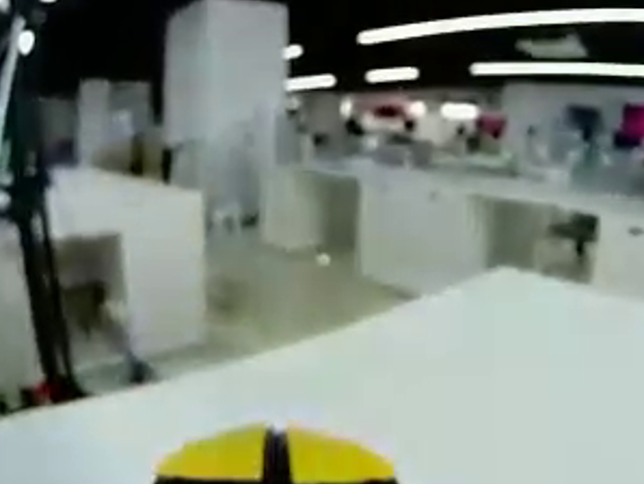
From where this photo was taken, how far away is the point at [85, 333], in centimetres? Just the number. 193.8
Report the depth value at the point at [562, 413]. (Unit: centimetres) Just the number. 40.0
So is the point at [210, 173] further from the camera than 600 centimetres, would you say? No
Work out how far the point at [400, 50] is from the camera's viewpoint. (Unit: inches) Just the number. 192.2
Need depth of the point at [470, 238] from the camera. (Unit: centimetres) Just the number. 250.5
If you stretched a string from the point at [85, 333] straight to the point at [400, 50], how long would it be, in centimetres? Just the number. 443.1
